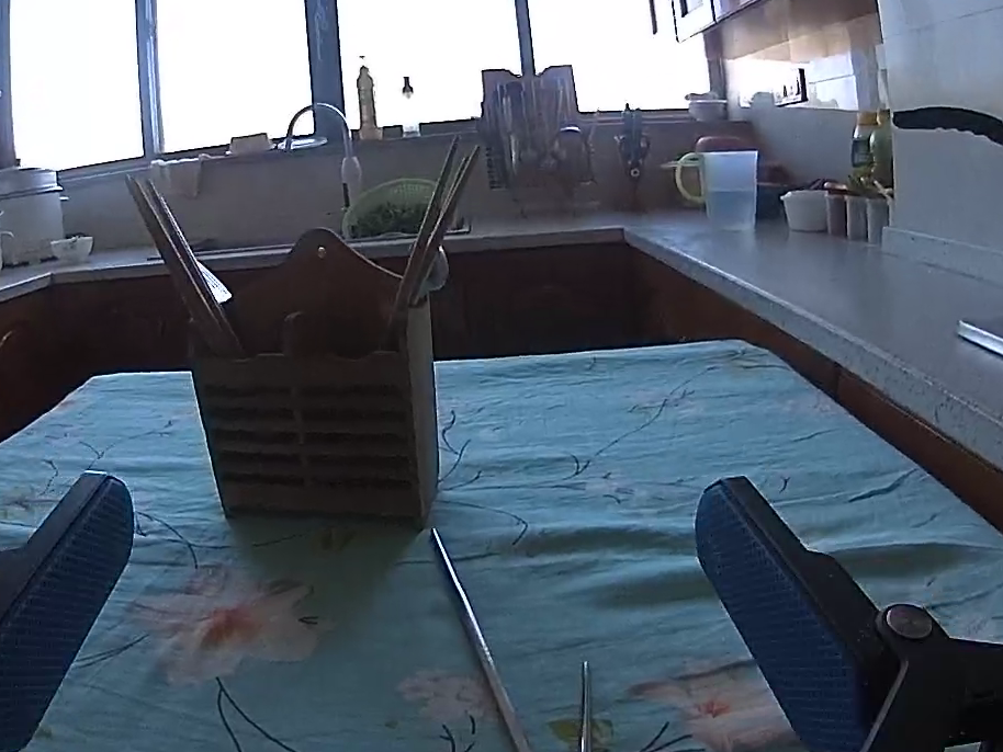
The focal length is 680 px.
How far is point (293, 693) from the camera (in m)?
0.260
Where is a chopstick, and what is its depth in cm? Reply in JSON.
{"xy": [503, 699], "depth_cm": 24.5}
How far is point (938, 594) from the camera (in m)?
0.236
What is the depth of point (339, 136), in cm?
209.5
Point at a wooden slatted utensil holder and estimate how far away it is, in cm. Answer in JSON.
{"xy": [319, 422], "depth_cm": 40.8}
